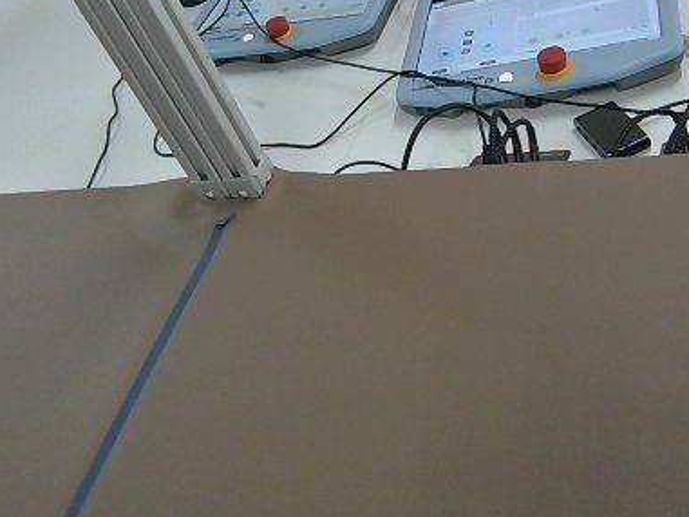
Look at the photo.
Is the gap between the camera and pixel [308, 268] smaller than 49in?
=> Yes.
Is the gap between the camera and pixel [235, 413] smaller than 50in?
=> Yes.
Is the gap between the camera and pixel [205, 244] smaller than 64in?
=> Yes.
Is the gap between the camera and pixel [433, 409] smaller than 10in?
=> No.
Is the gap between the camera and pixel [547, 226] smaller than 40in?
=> Yes.
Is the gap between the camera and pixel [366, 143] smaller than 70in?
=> Yes.
